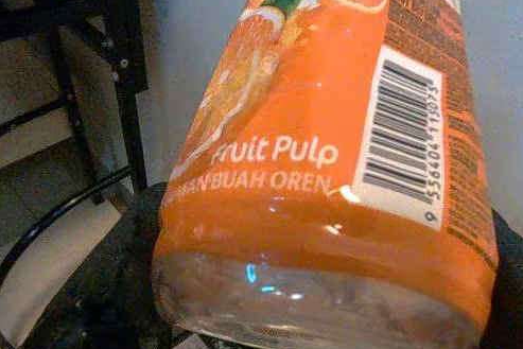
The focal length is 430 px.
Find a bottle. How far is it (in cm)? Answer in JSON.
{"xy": [328, 233], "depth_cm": 5.6}
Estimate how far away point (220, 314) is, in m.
0.07
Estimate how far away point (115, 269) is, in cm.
6.6
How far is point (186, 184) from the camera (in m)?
0.07
